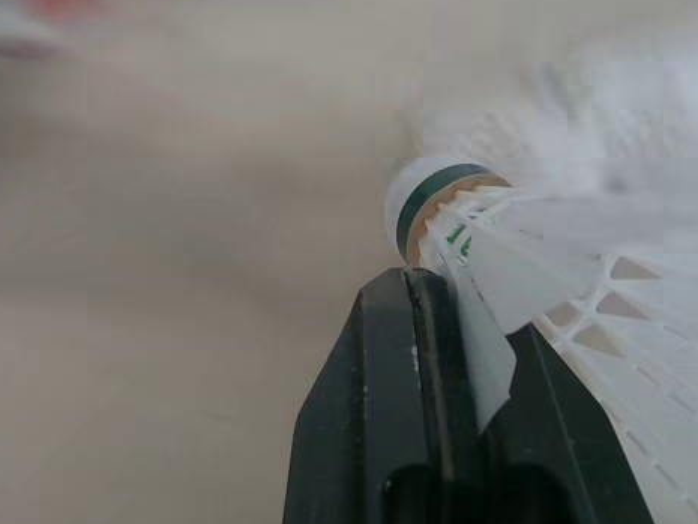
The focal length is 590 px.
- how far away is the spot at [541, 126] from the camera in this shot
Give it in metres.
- Looks like 0.216 metres.
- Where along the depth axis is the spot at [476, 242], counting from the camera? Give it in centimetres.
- Around 9.3 centimetres.
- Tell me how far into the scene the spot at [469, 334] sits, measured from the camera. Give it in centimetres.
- The depth is 7.1 centimetres.
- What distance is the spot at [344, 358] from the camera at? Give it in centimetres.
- Depth: 7.1 centimetres.
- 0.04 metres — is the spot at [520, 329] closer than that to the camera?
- nope
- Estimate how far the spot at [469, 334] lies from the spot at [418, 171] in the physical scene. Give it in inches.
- They're about 2.1 inches apart.
